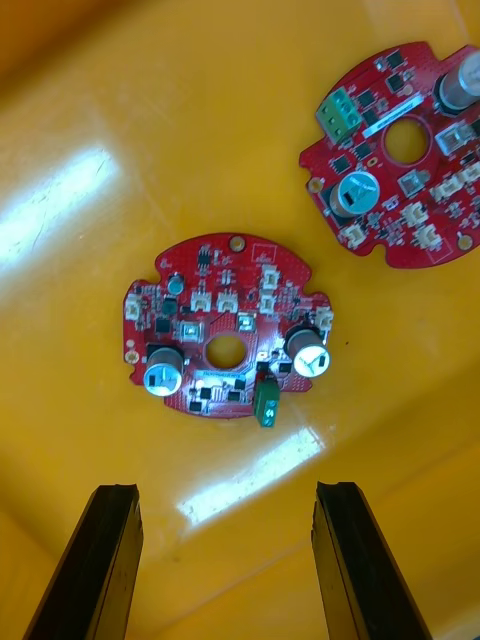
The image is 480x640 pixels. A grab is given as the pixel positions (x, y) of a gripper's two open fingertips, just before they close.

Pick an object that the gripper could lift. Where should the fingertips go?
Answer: [[161, 419], [342, 383]]

